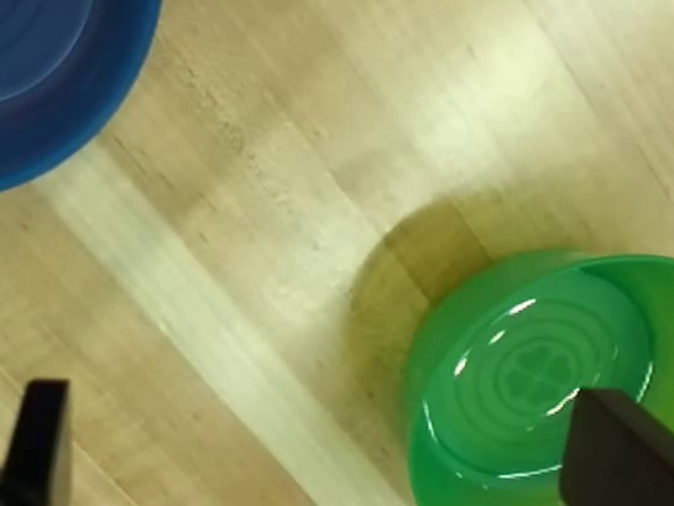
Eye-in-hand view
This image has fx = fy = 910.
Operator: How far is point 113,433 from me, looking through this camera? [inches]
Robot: roughly 12.7 in
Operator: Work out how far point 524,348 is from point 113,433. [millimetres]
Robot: roughly 152 mm
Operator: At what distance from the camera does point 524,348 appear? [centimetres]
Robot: roughly 34.2 cm
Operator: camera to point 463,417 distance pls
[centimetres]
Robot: roughly 34.5 cm
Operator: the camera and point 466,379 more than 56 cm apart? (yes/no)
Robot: no
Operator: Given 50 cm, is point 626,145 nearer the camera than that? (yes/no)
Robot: yes
